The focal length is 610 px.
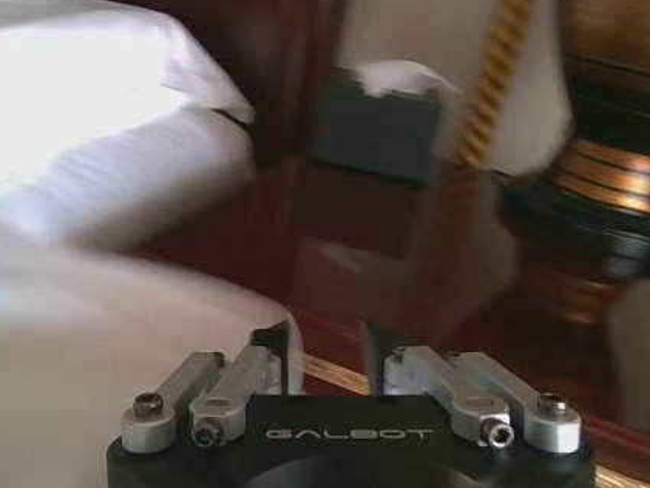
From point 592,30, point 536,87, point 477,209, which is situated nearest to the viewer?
point 592,30

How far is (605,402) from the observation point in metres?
0.333

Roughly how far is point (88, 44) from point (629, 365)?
1.767 ft

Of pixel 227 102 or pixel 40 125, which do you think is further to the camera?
pixel 227 102

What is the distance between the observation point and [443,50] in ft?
2.698

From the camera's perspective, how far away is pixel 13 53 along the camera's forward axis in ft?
1.633

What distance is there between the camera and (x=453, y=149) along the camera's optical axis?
0.840 metres

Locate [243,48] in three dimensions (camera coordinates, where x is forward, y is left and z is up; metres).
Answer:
(0.840, 0.116, 0.278)

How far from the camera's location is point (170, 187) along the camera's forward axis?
576mm

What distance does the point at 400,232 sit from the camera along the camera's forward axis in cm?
49.1

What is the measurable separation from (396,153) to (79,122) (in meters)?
0.302

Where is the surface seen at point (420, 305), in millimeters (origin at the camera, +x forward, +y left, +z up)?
(387, -60, -38)

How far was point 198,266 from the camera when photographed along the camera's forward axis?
0.386 m

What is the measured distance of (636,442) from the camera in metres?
0.303

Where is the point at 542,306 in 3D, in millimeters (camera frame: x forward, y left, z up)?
(419, -147, -42)

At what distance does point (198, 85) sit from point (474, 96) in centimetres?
36.4

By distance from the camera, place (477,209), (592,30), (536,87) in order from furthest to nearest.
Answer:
(536,87) → (477,209) → (592,30)

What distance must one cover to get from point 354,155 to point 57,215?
28.3 cm

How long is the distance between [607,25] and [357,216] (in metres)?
0.250

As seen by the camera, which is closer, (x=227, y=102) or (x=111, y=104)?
(x=111, y=104)

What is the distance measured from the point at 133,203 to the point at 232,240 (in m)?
0.135

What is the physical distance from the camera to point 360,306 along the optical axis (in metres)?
0.372

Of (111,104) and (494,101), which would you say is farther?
(494,101)
